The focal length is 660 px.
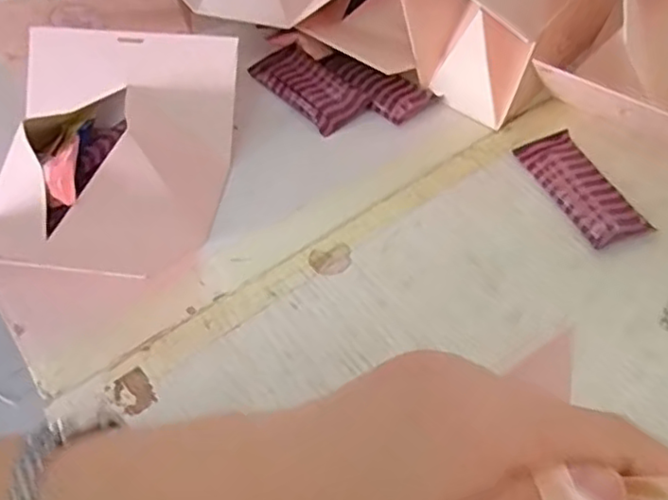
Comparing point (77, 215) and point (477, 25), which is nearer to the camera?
point (77, 215)

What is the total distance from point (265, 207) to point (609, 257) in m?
0.22

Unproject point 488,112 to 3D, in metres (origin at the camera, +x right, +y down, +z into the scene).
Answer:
(0.112, -0.100, 0.474)

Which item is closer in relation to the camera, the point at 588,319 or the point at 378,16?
the point at 588,319

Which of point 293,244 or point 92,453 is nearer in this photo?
point 92,453

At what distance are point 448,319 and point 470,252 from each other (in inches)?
2.02

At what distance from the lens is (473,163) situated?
45.8 centimetres

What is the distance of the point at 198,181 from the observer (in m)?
0.44

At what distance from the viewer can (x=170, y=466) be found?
0.21 meters

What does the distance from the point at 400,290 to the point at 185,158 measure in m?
0.17

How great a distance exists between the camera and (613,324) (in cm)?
37.6

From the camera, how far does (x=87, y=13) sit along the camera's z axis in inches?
19.64

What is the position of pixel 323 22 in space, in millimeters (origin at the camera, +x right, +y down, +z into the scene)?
(-8, -176, 509)

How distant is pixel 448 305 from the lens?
1.281 ft

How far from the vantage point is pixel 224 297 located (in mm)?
402

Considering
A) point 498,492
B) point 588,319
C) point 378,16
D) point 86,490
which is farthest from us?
point 378,16

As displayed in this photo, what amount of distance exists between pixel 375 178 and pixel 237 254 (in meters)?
0.11

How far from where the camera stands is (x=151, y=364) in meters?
0.38

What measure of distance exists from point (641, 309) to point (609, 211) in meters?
0.07

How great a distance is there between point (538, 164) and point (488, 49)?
3.38 inches

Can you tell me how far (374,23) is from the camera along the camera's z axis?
0.53 meters

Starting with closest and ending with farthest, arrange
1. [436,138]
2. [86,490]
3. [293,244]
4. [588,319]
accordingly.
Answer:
[86,490] < [588,319] < [293,244] < [436,138]

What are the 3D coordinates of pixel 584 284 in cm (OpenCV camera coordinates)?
(15.0, 2.0, 39.3)
